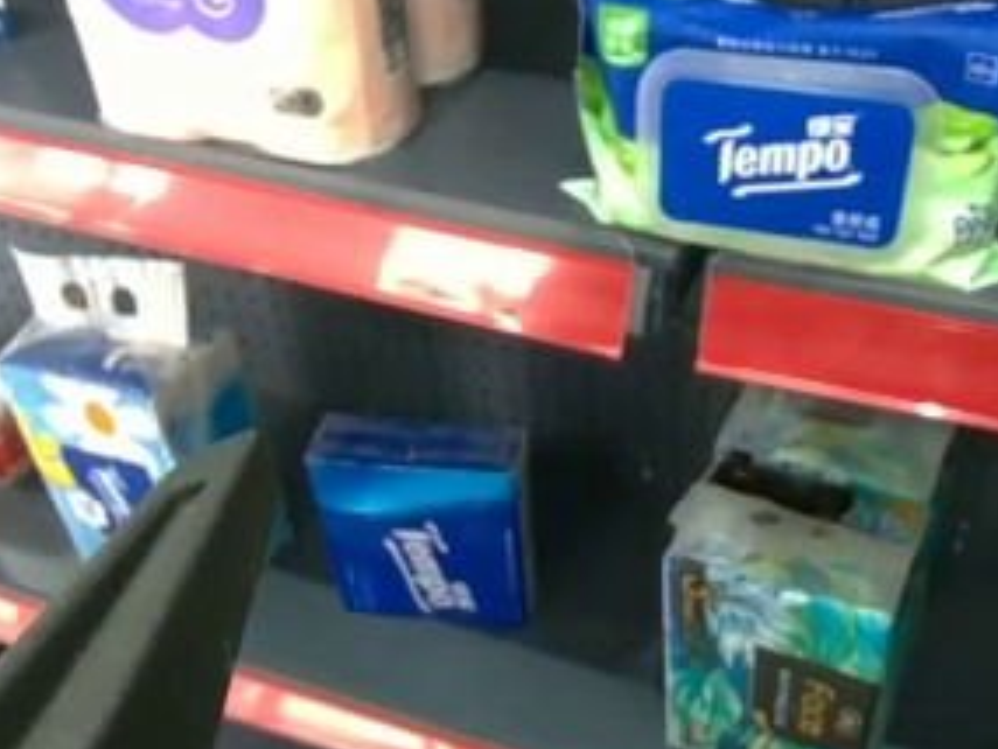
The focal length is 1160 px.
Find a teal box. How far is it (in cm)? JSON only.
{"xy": [786, 586], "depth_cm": 62.3}
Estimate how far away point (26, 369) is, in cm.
80.3
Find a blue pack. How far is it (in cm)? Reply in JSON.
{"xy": [810, 134], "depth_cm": 42.6}
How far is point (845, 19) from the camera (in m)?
0.41
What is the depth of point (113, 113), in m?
0.55
